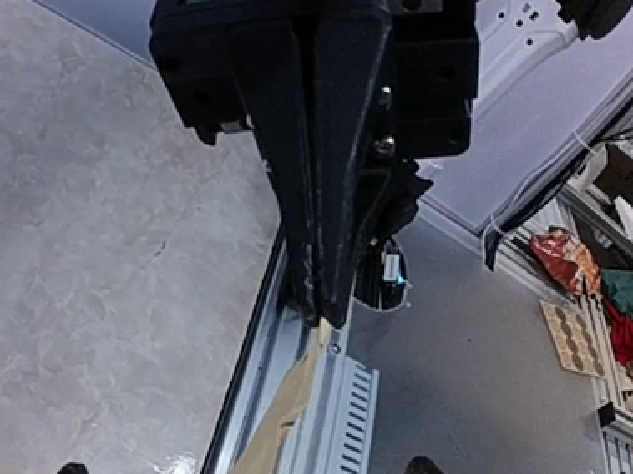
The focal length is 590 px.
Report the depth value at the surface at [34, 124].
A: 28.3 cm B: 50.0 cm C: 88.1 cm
B
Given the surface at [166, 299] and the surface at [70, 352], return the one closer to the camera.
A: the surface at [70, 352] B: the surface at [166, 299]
A
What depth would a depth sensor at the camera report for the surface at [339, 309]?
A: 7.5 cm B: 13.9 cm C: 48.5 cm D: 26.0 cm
B
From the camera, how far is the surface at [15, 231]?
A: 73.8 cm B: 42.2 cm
B
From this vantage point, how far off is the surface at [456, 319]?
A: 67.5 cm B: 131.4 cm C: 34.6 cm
A
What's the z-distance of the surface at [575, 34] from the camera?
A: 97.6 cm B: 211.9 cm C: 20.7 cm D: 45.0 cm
D
